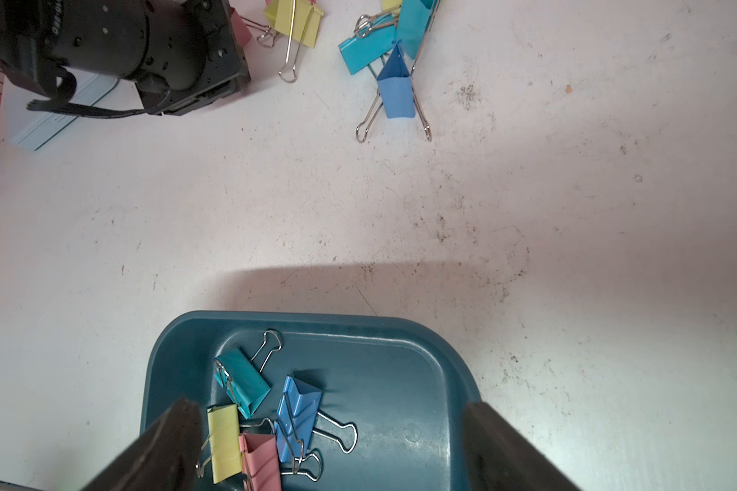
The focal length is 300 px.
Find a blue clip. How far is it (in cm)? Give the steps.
Position in the image: (393, 78)
Endpoints: (389, 57), (402, 117)
Size in the image = √((402 − 389)² + (117 − 57)²) = 61 px
Real size ≈ 4.8 cm
Depth = focal length × real size / size in the image = 300 × 4.8 / 61 = 23.6 cm
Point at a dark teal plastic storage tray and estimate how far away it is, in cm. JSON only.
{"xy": [396, 382], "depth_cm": 23.6}
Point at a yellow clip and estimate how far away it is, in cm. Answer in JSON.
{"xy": [277, 11], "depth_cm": 27.9}
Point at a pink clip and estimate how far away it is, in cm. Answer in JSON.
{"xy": [259, 456], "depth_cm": 24.7}
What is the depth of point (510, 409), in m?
0.210
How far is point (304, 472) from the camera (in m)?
0.248
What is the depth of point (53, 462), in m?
0.341
